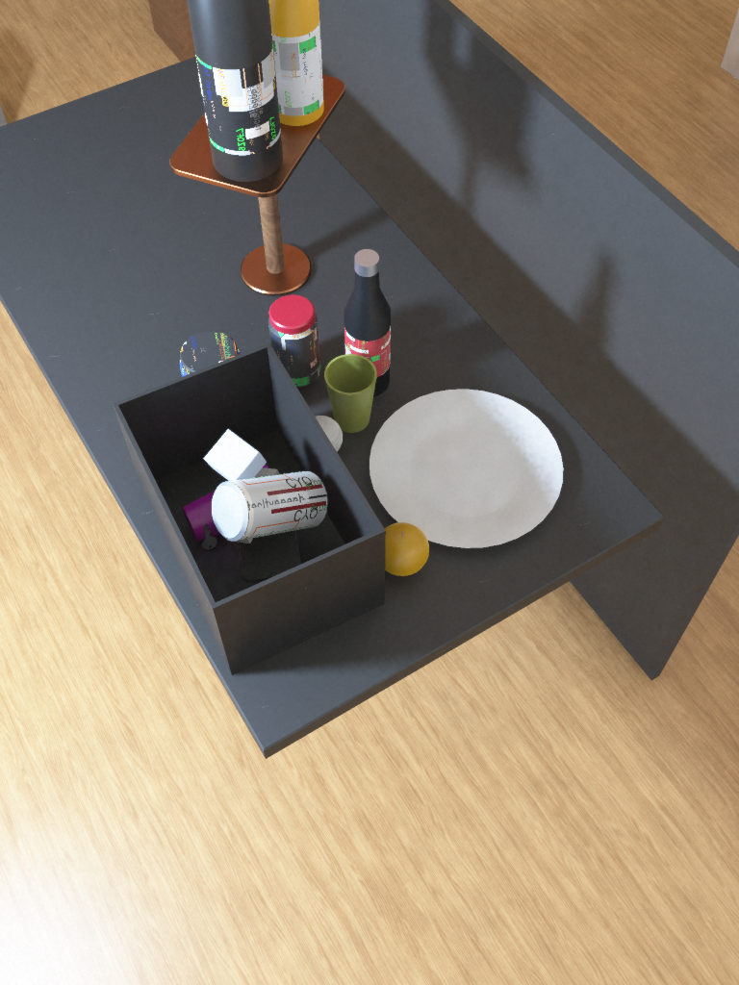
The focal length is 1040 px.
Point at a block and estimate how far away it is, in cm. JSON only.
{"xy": [235, 458], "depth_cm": 119.5}
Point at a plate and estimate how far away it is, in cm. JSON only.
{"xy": [466, 467], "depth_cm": 136.1}
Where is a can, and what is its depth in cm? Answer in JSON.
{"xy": [268, 505], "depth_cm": 113.8}
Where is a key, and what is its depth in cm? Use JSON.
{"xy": [209, 540], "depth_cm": 124.4}
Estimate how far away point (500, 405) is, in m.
1.405
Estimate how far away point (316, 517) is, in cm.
119.3
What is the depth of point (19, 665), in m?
1.994
